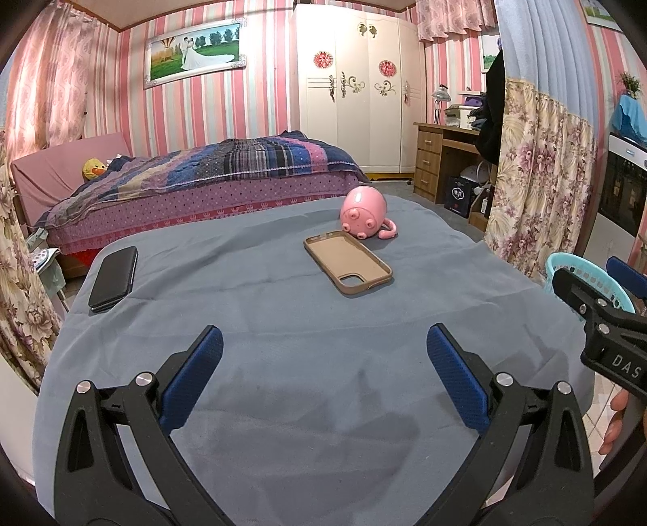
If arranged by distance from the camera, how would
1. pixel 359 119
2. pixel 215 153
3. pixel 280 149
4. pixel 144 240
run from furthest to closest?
pixel 359 119
pixel 215 153
pixel 280 149
pixel 144 240

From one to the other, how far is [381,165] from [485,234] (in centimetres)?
207.6

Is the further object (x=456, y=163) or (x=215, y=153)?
(x=456, y=163)

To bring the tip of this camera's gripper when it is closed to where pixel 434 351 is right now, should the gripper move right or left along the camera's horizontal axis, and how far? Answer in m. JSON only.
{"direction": "right", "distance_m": 0.050}

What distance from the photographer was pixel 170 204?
1.066m

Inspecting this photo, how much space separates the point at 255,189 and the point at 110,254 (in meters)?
0.889

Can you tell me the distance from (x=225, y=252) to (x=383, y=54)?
9.624ft

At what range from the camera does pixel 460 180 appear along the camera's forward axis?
1.807m

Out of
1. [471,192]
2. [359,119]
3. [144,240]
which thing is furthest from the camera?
[359,119]

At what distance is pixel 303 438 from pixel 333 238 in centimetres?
30.7

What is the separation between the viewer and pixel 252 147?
1.384 m

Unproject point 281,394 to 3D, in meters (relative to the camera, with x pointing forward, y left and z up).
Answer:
(0.180, 0.034, -0.111)

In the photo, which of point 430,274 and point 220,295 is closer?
point 220,295

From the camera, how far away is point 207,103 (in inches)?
92.25

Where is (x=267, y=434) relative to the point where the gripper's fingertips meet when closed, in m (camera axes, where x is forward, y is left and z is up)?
(0.018, 0.041, -0.096)

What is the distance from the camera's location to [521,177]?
0.675 meters

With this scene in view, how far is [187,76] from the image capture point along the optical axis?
2.060 m

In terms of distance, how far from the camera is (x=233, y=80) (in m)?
2.288

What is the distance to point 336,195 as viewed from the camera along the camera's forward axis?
1296 millimetres

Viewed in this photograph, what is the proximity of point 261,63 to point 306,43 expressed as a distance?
0.735 m

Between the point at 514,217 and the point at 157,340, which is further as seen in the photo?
the point at 514,217

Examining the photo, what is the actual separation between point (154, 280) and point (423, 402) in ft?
1.148

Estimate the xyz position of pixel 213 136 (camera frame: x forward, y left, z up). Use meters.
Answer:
(2.576, 1.333, 1.477)

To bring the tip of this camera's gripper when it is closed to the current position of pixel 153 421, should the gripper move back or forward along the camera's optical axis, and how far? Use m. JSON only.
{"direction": "back", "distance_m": 0.088}

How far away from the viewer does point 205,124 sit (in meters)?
2.472

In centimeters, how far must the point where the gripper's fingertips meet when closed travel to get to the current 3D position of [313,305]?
14.5

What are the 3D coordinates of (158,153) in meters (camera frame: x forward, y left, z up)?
(2.428, 2.065, 1.306)
